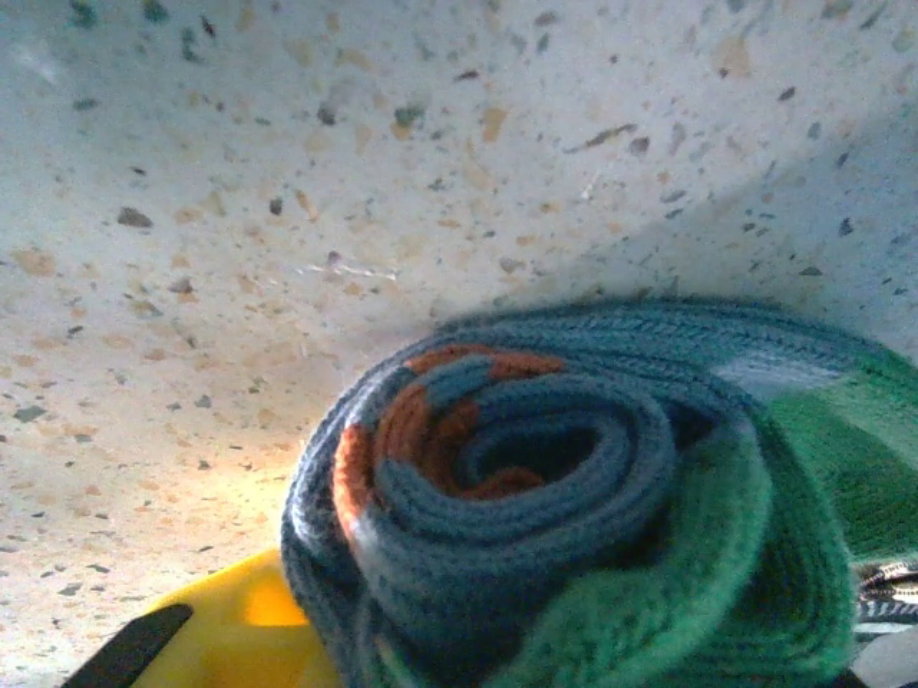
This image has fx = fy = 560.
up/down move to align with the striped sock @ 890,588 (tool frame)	0.09 m down.
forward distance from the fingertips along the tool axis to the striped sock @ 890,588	0.07 m.
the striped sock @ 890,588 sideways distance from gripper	0.15 m right.
